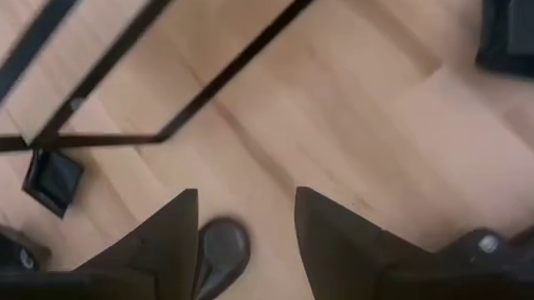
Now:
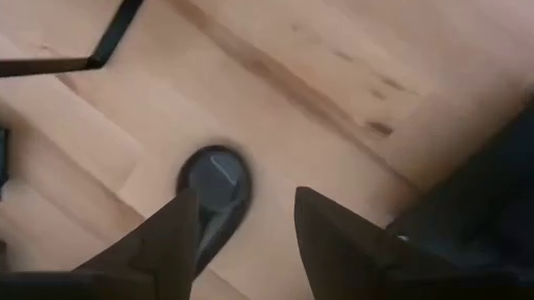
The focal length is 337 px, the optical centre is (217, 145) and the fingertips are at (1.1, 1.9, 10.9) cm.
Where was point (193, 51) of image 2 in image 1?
[226, 145]
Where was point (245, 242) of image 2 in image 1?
[236, 298]
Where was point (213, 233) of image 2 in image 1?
[211, 285]
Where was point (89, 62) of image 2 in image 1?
[155, 138]
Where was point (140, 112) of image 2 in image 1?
[180, 179]
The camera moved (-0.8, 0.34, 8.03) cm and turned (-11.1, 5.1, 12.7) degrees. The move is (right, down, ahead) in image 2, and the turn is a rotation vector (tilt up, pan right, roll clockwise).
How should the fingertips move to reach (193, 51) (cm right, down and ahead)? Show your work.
Match in image 1: (226, 145)
Lens distortion: small
With the camera's turn undone = (226, 145) rotated by (11.1, -5.1, -12.7) degrees = (188, 81)
Parallax in y = 81 - 51 = 30 px
Pixels from centre = 81 - 145 = -64 px
Depth = (focal length * move down - pixels from centre * move ahead) / parallax = (337 * 0.34 - (-64) * 8.03) / 30 = (114.58 - (-513.92)) / 30 = 628.5 / 30 = 20.9 cm
Right of the camera = (x - centre x) * depth / focal length = (193 - 217) * 20.9 / 337 = -1.5 cm
Down from the camera = (y - centre y) * depth / focal length = (51 - 145) * 20.9 / 337 = -5.8 cm
From the fingertips = (right, down, depth) - fingertips = (-1.5, -5.8, 20.9) - (1.1, 1.9, 10.9) = (-2.6, -7.7, 10.0) cm
Between the fingers? no
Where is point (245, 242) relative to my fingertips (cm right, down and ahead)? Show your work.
Match in image 1: (236, 298)
Lens distortion: small
With the camera's turn undone = (236, 298) rotated by (11.1, -5.1, -12.7) degrees = (230, 221)
Parallax in y = 221 - 242 = -21 px
Pixels from centre = 221 - 145 = 76 px
Depth = (focal length * move down - pixels from centre * move ahead) / parallax = (337 * 0.34 - 76 * 8.03) / (-21) = (114.58 - 610.28) / (-21) = -495.7 / (-21) = 23.6 cm
Right of the camera = (x - centre x) * depth / focal length = (245 - 217) * 23.6 / 337 = 2.0 cm
Down from the camera = (y - centre y) * depth / focal length = (242 - 145) * 23.6 / 337 = 6.8 cm
From the fingertips = (right, down, depth) - fingertips = (2.0, 6.8, 23.6) - (1.1, 1.9, 10.9) = (0.9, 4.9, 12.7) cm
Between the fingers? no
